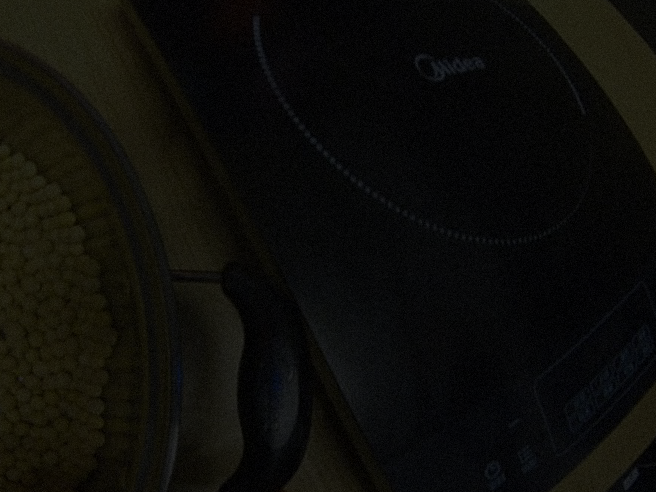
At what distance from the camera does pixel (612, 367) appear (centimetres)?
19.2
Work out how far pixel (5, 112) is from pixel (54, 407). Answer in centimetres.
13.2
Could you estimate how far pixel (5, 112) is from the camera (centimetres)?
14.8
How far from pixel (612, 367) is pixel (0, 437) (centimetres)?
26.3
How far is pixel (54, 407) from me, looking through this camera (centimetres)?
14.2
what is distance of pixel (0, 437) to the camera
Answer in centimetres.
13.0
